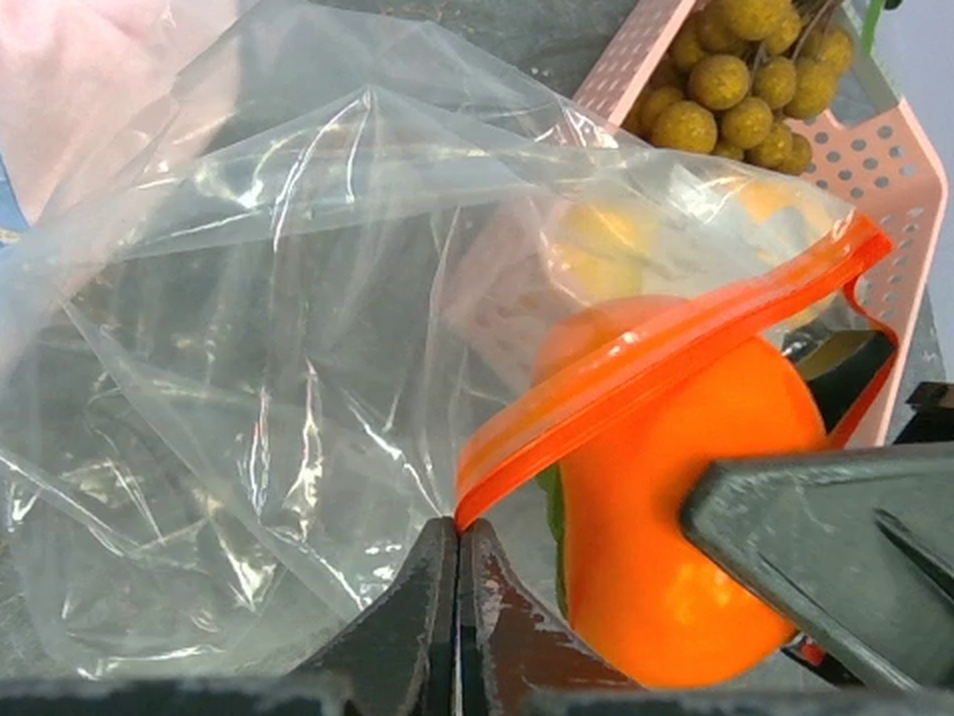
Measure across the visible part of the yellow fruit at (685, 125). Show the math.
Physical size: about 2.5 cm
Edges: (659, 121), (716, 130)
Size in pixels = sqrt((716 - 659)^2 + (130 - 121)^2) = 58 px
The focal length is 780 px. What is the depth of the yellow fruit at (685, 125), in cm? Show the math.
Distance = focal length * physical size / size in pixels = 780 * 2.5 / 58 = 33.6 cm
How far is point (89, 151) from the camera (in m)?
0.24
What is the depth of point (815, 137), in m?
0.47
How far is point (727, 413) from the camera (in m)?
0.15
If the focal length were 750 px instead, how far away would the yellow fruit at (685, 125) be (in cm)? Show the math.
Distance = focal length * physical size / size in pixels = 750 * 2.5 / 58 = 32.3 cm
